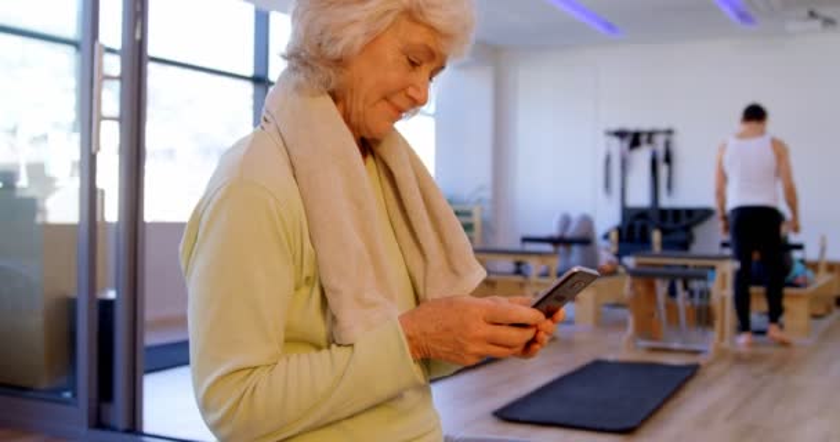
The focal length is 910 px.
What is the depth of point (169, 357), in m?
4.934
